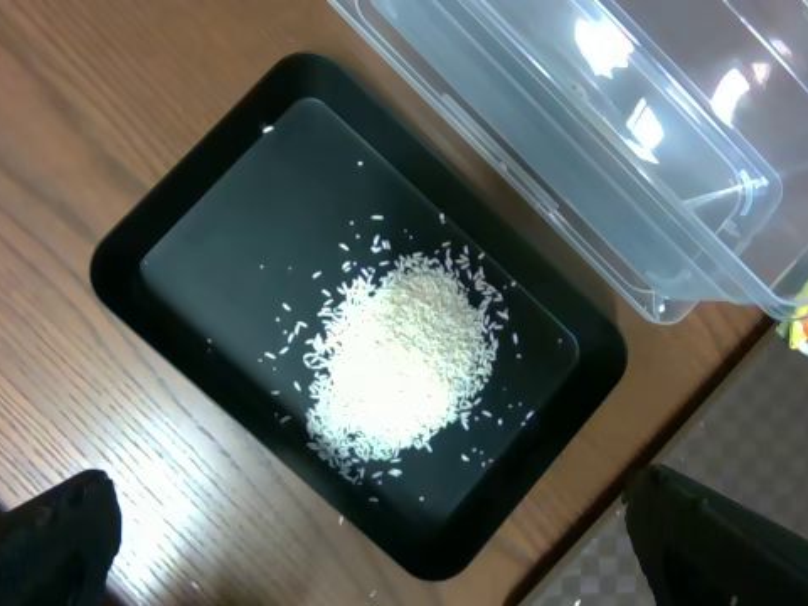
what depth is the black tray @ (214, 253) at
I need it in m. about 0.340 m
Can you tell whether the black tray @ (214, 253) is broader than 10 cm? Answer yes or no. yes
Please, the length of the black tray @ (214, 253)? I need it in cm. about 29.5 cm
